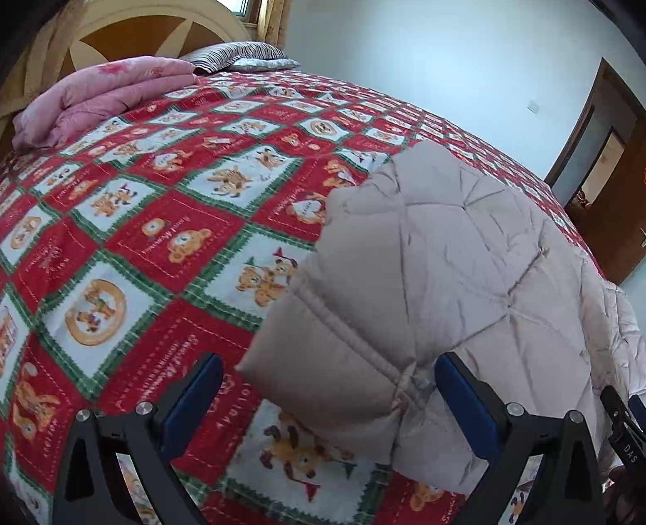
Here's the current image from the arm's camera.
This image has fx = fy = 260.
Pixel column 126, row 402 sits 9.6 cm from the camera.
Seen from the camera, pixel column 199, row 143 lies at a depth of 29.9 cm.
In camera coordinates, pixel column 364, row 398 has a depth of 8.8 cm.
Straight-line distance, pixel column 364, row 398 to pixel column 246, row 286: 11.5 cm.
